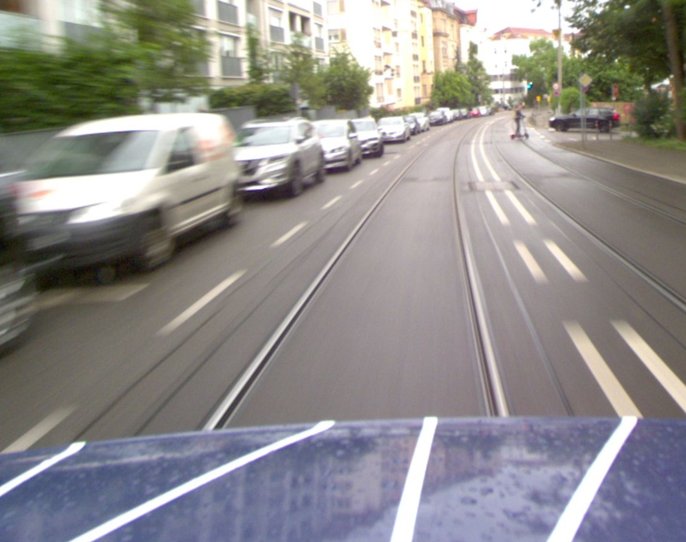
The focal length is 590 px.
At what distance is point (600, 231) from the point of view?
833 cm

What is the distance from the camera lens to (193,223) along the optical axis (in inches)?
321

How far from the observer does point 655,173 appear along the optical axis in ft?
46.7

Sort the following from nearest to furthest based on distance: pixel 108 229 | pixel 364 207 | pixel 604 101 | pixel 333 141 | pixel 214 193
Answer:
1. pixel 108 229
2. pixel 214 193
3. pixel 364 207
4. pixel 333 141
5. pixel 604 101

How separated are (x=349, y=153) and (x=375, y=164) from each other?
10.5ft

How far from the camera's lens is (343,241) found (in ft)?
27.8

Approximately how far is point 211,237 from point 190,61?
315 inches

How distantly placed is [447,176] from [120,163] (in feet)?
32.9

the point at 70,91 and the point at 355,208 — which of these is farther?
the point at 70,91

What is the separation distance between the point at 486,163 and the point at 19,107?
521 inches

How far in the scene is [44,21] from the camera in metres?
17.2

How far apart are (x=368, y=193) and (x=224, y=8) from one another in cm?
2067

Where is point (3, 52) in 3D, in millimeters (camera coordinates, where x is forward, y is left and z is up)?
(13695, 7520, 4916)

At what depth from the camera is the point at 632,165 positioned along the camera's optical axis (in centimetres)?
1620

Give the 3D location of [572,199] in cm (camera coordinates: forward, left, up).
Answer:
(1129, -461, 134)

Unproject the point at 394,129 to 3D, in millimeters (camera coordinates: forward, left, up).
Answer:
(31926, -2875, 7699)

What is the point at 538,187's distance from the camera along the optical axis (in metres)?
13.2

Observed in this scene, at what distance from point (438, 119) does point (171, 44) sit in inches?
1604

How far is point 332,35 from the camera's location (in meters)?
47.8

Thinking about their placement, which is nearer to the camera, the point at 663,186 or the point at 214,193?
the point at 214,193

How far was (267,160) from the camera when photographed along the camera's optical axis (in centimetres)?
1219

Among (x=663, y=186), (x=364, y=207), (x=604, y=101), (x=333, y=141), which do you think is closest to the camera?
(x=364, y=207)

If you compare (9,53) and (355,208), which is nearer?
(355,208)
